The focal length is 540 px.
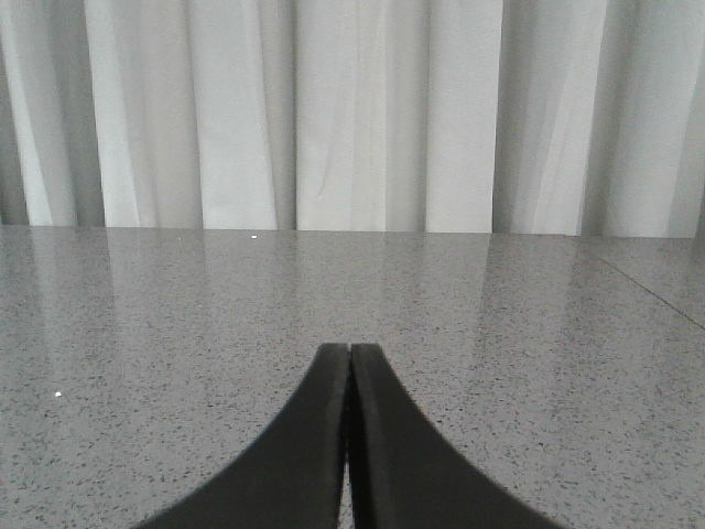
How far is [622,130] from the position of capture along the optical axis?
2.445 ft

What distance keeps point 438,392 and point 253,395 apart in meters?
0.12

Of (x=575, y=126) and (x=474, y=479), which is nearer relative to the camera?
(x=474, y=479)

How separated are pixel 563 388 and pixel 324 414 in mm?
345

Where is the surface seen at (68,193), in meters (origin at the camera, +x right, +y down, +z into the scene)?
(-0.399, -0.083, 0.780)

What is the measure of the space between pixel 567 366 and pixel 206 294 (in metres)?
0.33

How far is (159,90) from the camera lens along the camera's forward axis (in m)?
0.74

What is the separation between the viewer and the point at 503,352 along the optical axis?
1.414ft

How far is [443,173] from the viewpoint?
0.75 meters

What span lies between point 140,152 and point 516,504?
0.77 metres

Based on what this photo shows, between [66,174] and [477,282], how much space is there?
1.923 feet

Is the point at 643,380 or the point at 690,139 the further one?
the point at 690,139

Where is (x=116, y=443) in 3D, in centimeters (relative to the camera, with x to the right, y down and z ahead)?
(-13.2, 10.9, 31.1)

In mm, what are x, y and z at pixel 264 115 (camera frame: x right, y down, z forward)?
(-113, -183, 730)

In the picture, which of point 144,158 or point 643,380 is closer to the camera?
point 643,380

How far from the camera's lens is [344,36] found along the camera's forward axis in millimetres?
691

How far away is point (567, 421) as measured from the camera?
0.35 metres

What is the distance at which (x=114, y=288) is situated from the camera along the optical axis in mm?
537

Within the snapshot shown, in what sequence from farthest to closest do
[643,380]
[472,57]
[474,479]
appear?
[472,57]
[643,380]
[474,479]

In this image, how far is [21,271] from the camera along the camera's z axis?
572 millimetres

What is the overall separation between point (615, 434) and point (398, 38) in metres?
0.54

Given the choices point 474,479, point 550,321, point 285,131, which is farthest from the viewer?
point 285,131

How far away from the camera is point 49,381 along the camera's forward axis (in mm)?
371
